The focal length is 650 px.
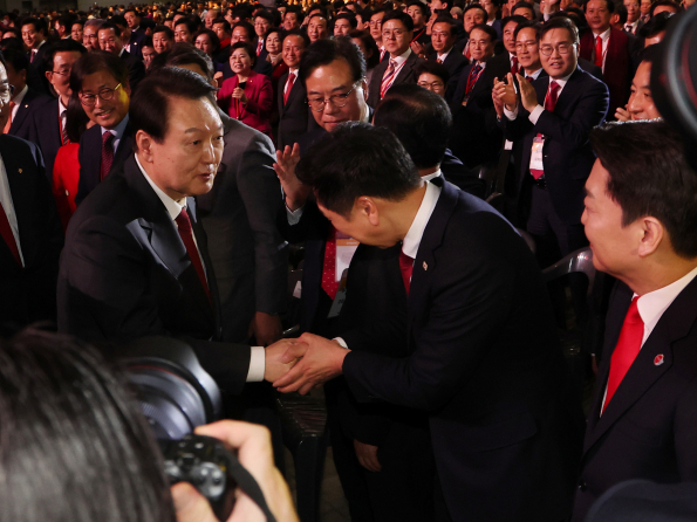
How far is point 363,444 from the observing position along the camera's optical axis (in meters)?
1.89

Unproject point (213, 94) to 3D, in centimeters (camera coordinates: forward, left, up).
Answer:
(205, 43, 53)

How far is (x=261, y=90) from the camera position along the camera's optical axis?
5.39m

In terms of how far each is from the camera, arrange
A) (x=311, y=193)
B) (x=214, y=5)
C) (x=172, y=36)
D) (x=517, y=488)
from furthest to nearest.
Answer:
(x=214, y=5) → (x=172, y=36) → (x=311, y=193) → (x=517, y=488)

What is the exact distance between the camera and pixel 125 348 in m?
0.70

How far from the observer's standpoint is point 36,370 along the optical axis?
1.64 ft

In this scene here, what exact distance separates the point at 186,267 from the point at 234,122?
38.9 inches

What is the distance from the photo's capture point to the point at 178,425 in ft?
2.00

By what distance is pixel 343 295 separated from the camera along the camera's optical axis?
2211 mm

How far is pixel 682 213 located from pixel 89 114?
2.61 meters

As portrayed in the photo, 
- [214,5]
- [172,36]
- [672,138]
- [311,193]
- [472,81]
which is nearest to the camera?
[672,138]

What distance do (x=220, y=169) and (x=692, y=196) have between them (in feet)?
5.52

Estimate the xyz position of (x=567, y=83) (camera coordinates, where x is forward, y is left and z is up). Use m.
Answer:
(3.66, -1.24, 1.01)

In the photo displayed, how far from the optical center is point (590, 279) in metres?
2.60

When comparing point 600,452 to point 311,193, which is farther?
point 311,193

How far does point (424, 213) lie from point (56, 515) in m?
1.21

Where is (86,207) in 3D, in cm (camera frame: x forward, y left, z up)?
(164, 66, 13)

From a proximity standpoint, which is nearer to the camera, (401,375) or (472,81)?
(401,375)

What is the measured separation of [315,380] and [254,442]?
1103 mm

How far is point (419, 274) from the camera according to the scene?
5.02ft

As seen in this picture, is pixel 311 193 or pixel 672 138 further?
pixel 311 193

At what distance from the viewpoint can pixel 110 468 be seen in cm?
48

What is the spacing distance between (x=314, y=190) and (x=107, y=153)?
5.43ft
